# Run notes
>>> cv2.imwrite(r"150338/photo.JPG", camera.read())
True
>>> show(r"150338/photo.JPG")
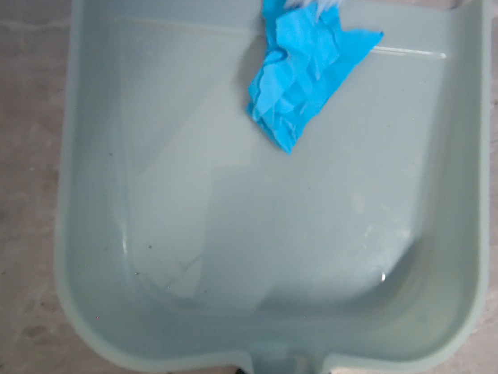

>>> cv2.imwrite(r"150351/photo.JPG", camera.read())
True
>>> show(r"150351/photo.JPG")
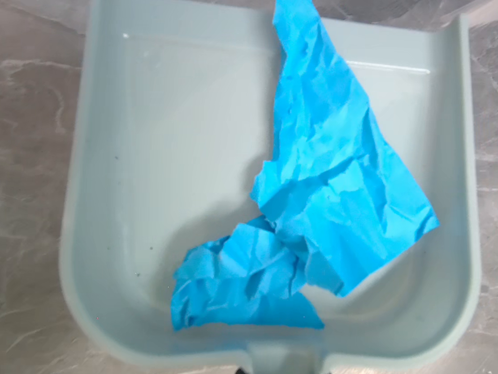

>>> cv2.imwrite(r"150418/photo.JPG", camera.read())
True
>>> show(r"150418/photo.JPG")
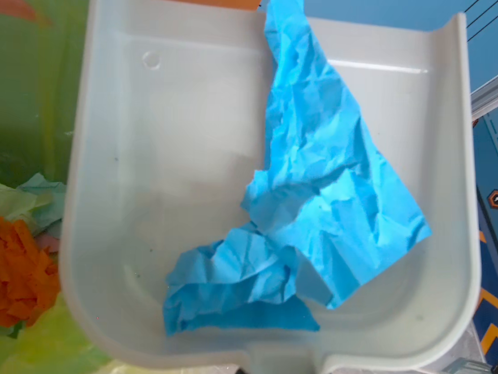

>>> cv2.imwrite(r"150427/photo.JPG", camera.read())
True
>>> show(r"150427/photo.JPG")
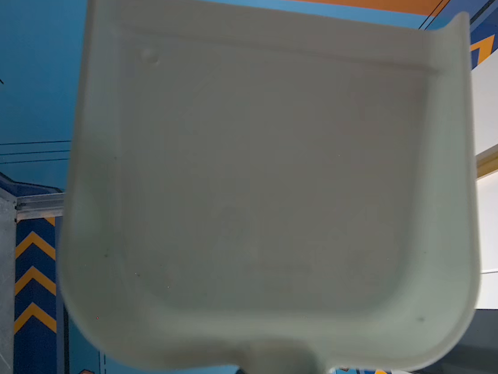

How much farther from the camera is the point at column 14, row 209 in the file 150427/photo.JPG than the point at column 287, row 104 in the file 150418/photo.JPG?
64.4cm
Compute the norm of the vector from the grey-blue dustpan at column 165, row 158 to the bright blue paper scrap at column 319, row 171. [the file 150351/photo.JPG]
5.6cm
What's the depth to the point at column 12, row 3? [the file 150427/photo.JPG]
36.2cm
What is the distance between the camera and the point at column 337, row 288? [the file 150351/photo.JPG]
10.0cm
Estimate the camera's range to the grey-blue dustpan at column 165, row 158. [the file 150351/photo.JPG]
11.4cm
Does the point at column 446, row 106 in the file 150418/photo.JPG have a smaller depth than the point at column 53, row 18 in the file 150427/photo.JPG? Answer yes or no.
yes
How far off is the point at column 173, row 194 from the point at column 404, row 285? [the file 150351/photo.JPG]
9.2cm
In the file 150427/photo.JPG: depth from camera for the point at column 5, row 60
42.9cm
